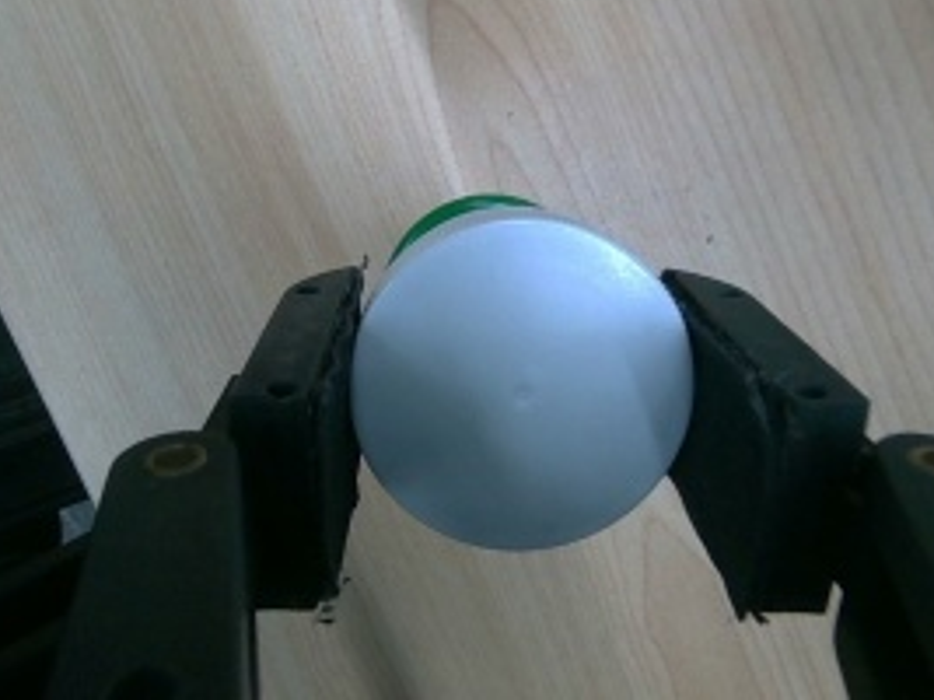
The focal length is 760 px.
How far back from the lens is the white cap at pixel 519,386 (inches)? 3.2
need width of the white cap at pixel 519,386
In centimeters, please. 3.8
